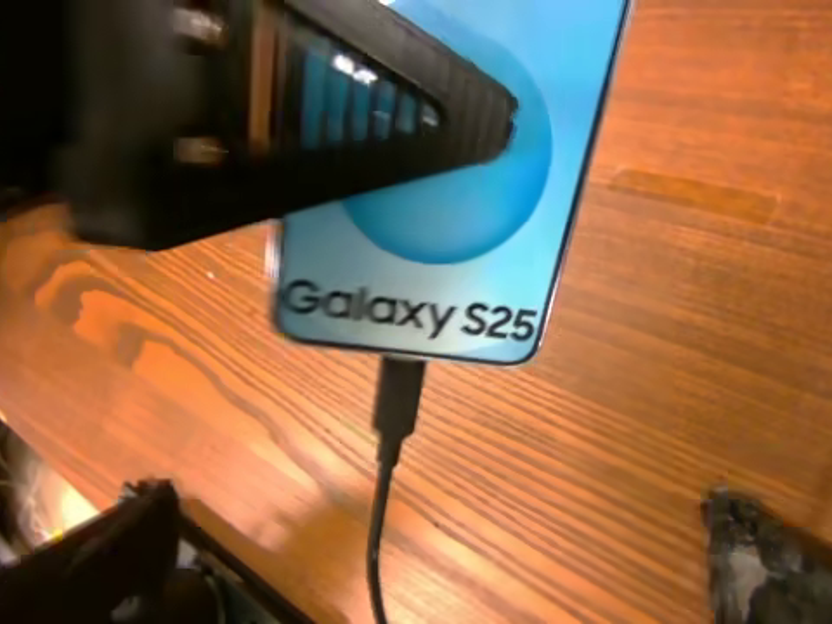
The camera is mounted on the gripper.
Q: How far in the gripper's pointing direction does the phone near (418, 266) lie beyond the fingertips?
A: Roughly 0.06 m ahead of the tips.
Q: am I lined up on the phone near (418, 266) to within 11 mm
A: No.
